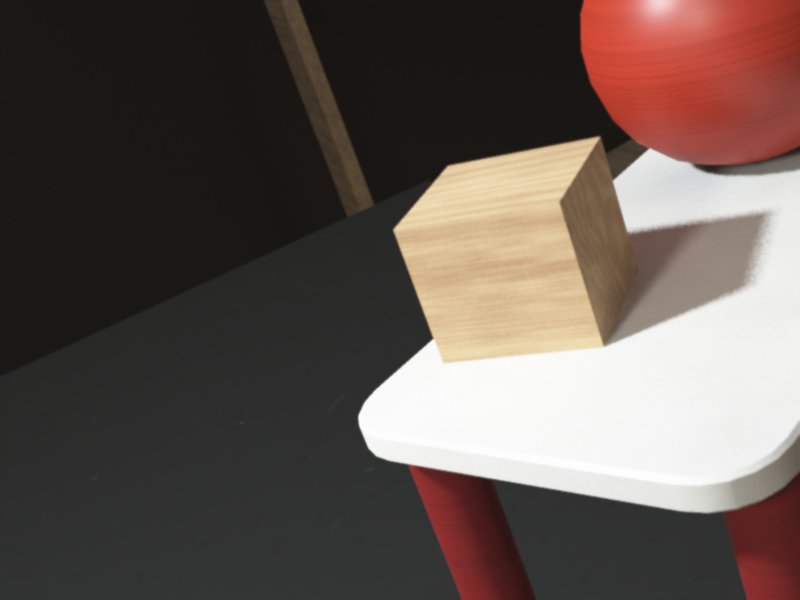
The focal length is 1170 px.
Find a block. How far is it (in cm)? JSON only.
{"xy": [520, 253], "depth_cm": 25.5}
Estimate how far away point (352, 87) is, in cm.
318.2
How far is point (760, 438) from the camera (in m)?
0.210
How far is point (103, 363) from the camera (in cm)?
104.4
